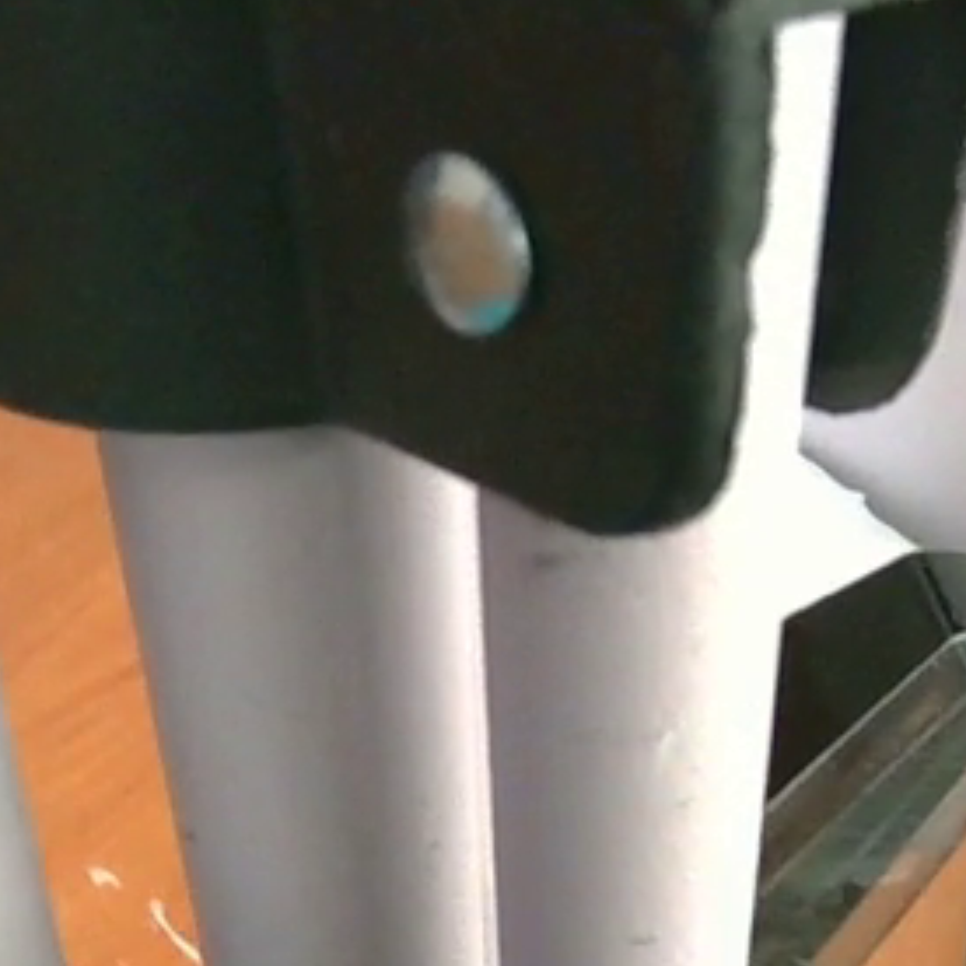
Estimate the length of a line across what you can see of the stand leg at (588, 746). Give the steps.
Physical size ~ 1.4 cm
Opposite edges: (490, 736), (765, 764)
Apparent size = sqrt((765 - 490)**2 + (764 - 736)**2) = 276 px
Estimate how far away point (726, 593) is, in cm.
6.3
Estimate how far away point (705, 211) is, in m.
0.045
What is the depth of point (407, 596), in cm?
7.3
